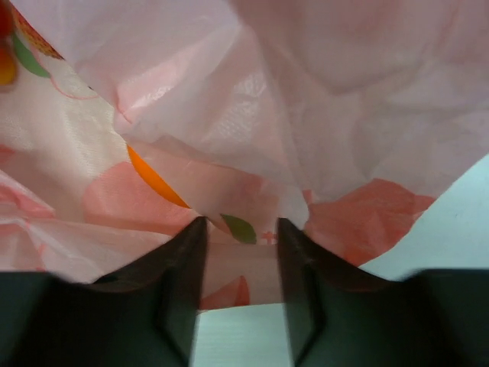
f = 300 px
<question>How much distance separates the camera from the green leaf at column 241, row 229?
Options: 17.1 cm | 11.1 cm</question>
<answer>17.1 cm</answer>
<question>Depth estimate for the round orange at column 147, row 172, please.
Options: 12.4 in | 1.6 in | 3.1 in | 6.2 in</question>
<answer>6.2 in</answer>
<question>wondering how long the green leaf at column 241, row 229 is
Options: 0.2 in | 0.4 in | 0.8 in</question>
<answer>0.8 in</answer>
